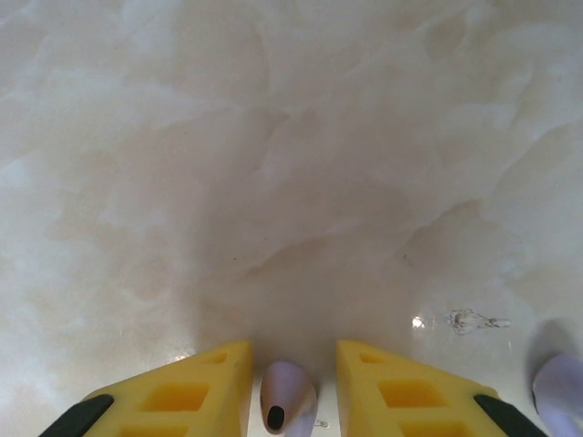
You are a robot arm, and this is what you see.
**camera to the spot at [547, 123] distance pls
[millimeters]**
That's 79 mm.

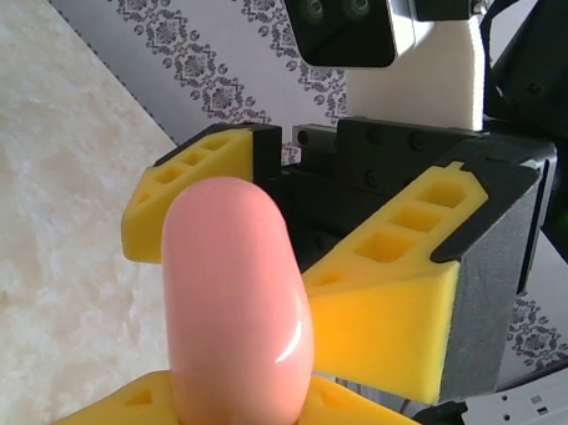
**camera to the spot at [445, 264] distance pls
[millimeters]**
That's 103 mm.

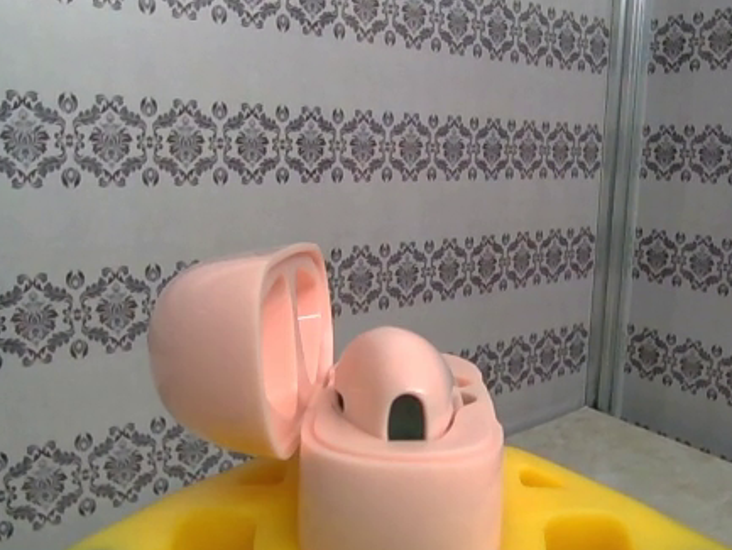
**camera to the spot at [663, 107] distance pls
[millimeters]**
That's 818 mm.

